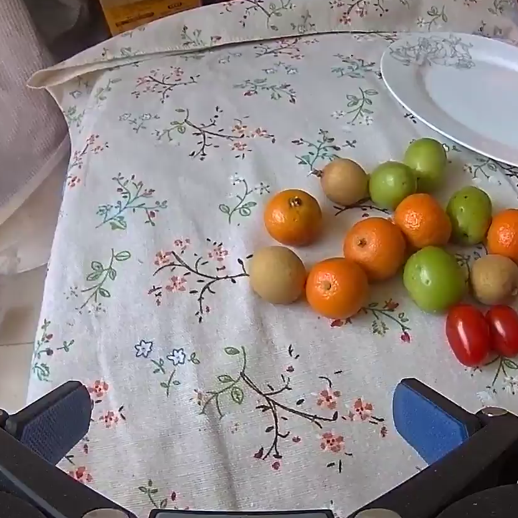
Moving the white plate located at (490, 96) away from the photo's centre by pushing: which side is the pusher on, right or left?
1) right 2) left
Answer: 2
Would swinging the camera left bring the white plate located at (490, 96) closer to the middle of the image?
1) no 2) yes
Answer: 1
